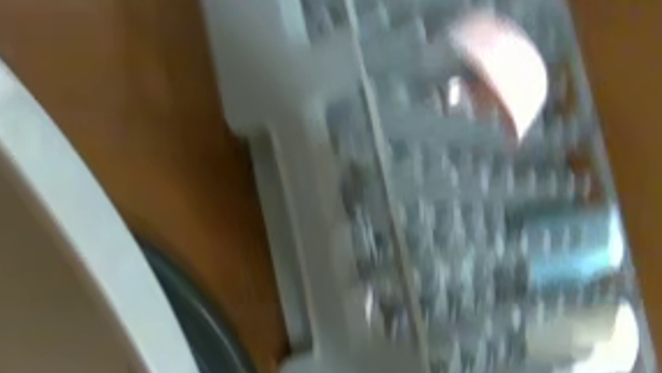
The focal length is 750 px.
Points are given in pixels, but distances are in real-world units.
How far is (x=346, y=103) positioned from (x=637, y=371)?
0.501 metres

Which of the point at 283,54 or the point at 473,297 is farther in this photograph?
the point at 473,297

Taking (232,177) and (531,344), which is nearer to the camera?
(232,177)

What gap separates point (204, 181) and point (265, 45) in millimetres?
94

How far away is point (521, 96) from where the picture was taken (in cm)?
64.1

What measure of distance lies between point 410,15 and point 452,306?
0.789 feet

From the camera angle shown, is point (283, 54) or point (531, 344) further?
point (531, 344)

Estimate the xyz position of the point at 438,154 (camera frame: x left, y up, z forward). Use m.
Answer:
(-0.087, 0.025, 0.645)

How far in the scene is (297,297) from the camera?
48.5cm

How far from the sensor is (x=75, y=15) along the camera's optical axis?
0.412 metres

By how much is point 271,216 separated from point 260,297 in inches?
2.16

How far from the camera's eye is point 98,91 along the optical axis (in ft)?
1.348

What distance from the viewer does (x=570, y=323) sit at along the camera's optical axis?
735mm

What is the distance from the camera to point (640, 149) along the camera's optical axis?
1064mm

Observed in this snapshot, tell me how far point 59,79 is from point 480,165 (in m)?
0.428

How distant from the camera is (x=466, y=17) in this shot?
2.148 feet

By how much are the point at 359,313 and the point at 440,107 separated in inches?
9.16

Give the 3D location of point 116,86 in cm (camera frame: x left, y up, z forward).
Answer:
(12.2, 5.6, 42.3)

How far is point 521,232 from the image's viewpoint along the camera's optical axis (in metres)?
0.782

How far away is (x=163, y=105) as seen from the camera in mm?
450

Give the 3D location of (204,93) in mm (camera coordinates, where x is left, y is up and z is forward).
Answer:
(82, 59, 486)
